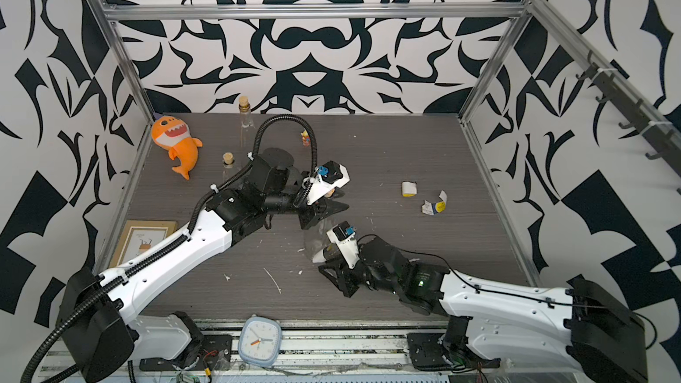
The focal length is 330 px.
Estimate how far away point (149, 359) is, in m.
0.740
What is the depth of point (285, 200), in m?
0.606
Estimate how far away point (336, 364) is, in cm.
74.3
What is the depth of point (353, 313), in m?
0.811
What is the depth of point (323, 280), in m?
0.865
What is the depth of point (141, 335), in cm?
49.2
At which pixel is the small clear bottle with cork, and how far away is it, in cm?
(228, 158), 76.5 cm
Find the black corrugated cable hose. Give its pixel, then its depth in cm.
(158, 253), 45.3 cm
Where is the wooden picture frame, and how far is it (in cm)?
(136, 235), 92.3 cm
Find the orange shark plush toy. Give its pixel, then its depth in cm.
(180, 146), 106.1 cm
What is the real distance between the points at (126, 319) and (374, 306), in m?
0.603
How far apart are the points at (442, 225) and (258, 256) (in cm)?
53.5
